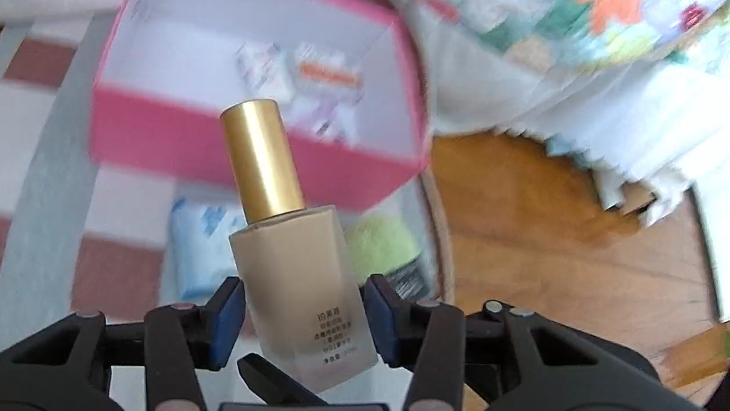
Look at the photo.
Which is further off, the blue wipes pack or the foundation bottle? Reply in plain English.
I think the blue wipes pack.
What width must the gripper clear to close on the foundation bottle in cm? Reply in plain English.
3.8 centimetres wide.
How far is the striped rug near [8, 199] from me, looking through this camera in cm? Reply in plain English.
The depth is 30.1 centimetres.
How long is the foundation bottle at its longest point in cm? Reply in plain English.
I'd guess 10.7 centimetres.
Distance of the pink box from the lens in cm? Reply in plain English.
It's roughly 32.0 centimetres from the lens.
